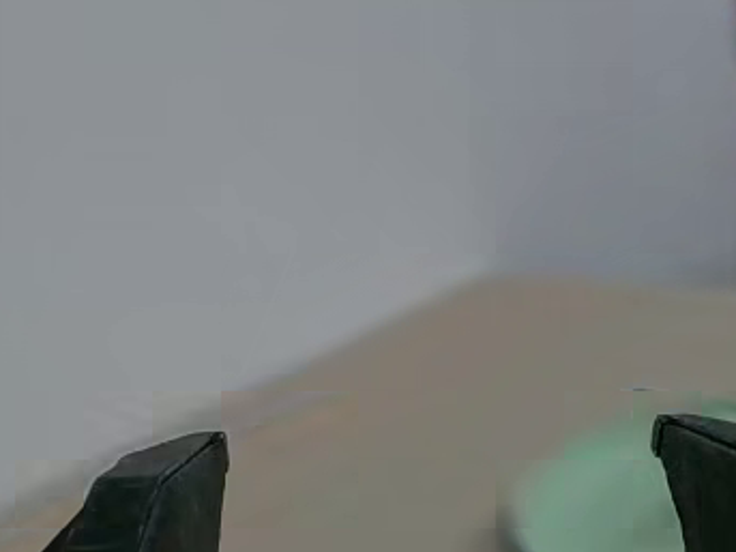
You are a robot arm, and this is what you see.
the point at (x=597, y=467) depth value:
46 cm
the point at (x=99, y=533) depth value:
7 cm
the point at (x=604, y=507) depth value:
42 cm
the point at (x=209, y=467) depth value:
9 cm
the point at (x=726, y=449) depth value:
9 cm
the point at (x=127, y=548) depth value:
7 cm
